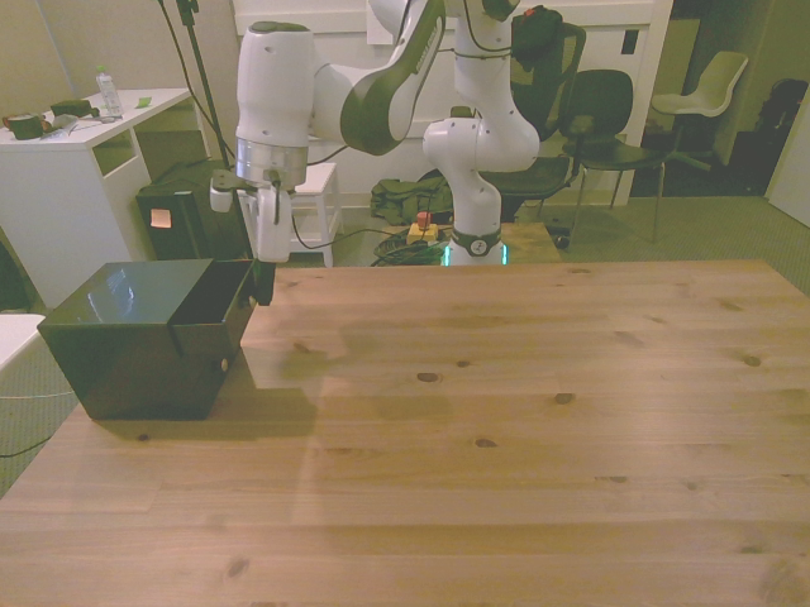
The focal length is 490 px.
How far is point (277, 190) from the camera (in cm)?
53.8
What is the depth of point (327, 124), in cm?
61.3
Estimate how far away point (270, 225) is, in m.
0.551
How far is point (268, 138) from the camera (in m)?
0.564
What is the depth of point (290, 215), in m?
0.556
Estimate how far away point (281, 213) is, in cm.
55.2
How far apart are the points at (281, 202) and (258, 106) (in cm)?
11.0
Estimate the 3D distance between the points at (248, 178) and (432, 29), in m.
0.311
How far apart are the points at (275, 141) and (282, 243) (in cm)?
11.9
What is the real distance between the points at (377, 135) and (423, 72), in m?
0.127
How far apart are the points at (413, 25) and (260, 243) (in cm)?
34.6
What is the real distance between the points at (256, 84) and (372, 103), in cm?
13.0
